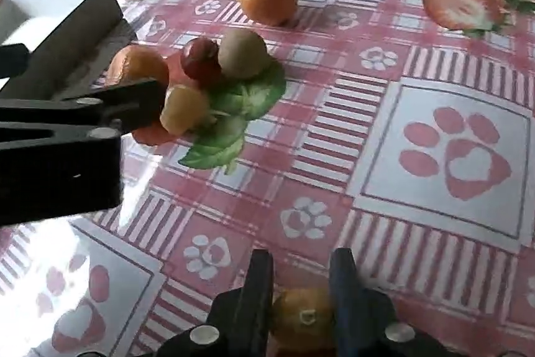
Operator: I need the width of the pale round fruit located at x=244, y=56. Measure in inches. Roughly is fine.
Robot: 1 inch
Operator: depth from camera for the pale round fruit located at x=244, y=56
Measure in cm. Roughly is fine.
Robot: 18 centimetres
